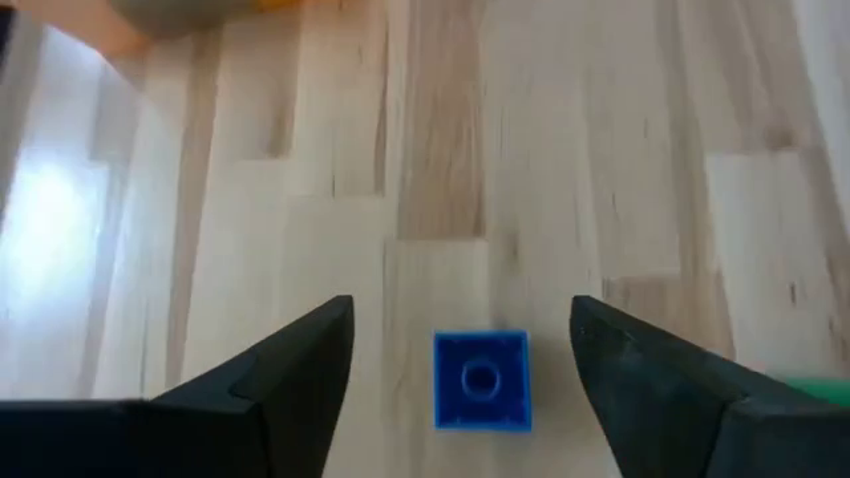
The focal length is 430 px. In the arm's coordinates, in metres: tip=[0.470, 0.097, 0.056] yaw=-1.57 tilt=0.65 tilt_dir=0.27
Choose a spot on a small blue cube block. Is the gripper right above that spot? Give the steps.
Small blue cube block: pixel (481, 380)
Going straight down, the gripper lands at: (481, 329)
Offset right in the picture ~ 0.000 m
Offset up in the picture ~ -0.017 m
Picture right, in the arm's axes = (cos(yaw), sin(yaw)) = (cos(-1.57), sin(-1.57)) = (0.001, -1.000)
Picture up, in the arm's axes = (-sin(yaw), cos(yaw)) = (1.000, 0.001)
Move = offset right * picture right + offset up * picture up = 0.000 * (0.001, -1.000) + (-0.017) * (1.000, 0.001) = (-0.017, 0.000) m
Target = tip + move = (0.470, 0.097) + (-0.017, 0.000) = (0.453, 0.097) m
Distance to move = sqrt((-0.017)**2 + 0.000**2) = 0.017 m
Lined up (within 0.02 m)? 0.017 < 0.02, so yes
